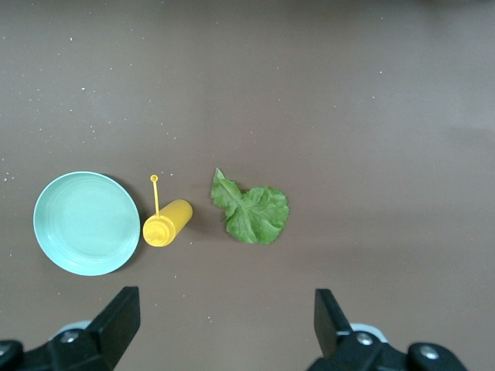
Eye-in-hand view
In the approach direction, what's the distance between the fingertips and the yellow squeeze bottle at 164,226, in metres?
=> About 0.259 metres along the axis.
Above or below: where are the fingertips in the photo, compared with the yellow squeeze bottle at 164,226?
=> In the photo, the fingertips are below the yellow squeeze bottle at 164,226.
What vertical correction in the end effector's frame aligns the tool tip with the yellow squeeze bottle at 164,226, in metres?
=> Move the gripper 0.026 metres down.
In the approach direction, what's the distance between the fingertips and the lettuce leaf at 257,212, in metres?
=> About 0.398 metres along the axis.
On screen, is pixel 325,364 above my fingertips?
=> No.
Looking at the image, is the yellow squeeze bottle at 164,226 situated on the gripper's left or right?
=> Left for the yellow squeeze bottle at 164,226.
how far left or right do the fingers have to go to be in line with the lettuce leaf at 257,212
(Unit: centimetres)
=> I'd say 2.9 centimetres to the right.
